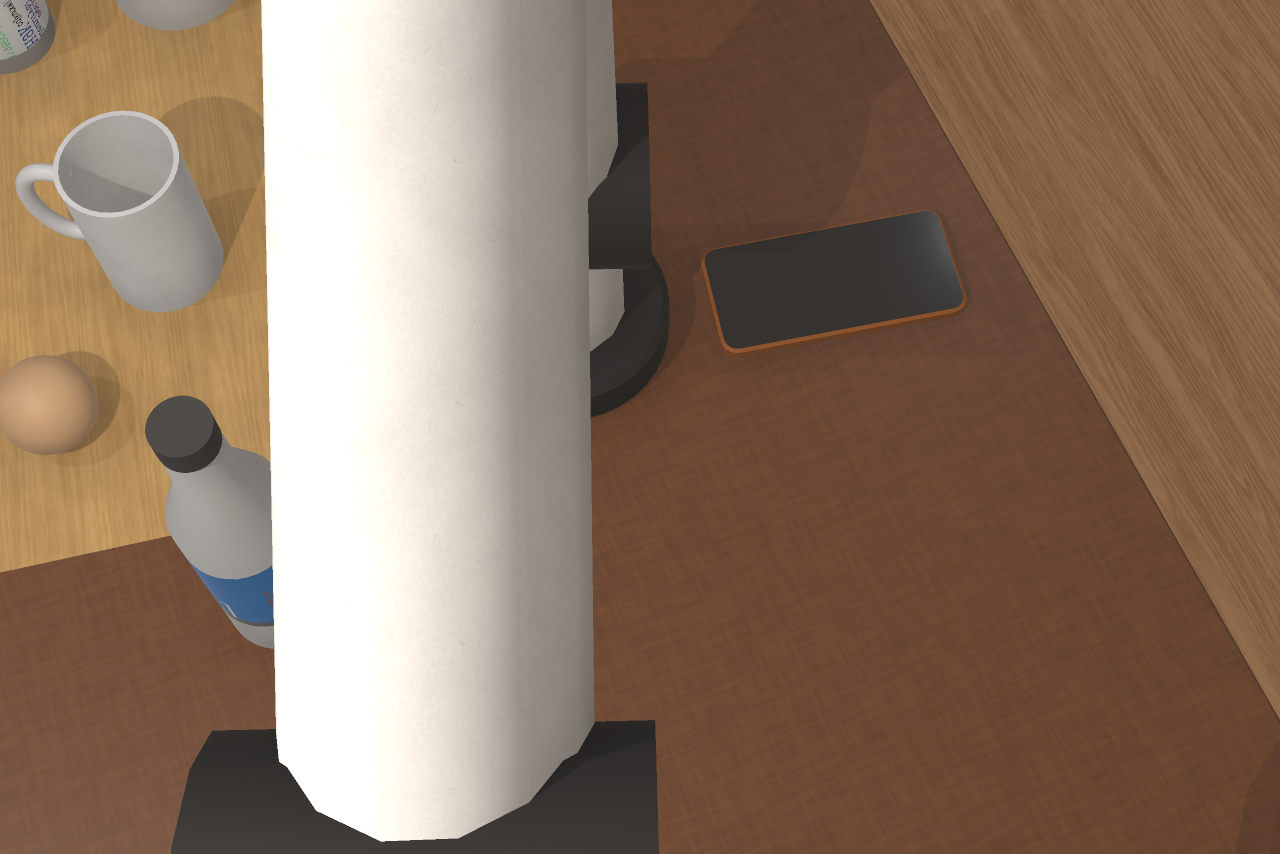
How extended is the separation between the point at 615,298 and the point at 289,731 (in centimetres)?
61.8

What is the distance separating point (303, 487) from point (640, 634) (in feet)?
2.008

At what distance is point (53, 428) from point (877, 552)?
0.465 meters

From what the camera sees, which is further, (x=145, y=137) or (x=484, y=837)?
(x=145, y=137)

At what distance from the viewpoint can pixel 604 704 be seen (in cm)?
95.7

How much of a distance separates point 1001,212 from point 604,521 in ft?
4.144

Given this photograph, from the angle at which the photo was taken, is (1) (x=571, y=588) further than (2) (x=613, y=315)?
No

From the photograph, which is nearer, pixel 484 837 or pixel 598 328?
pixel 484 837

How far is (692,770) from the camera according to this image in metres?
0.942

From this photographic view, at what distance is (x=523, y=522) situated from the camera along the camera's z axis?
1.224 feet

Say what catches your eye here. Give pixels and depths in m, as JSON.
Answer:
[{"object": "mug", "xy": [142, 240], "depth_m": 0.986}, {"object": "ball", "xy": [47, 405], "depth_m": 0.977}]

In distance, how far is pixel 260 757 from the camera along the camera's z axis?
0.390m

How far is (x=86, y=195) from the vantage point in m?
1.019

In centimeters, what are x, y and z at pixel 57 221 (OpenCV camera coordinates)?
(-34.4, -12.1, 104.3)

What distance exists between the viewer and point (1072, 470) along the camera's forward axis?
3.317 ft

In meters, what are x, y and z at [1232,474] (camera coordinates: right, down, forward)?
(0.669, 0.054, 1.991)

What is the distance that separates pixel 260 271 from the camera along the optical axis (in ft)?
3.512

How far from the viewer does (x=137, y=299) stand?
1048 millimetres
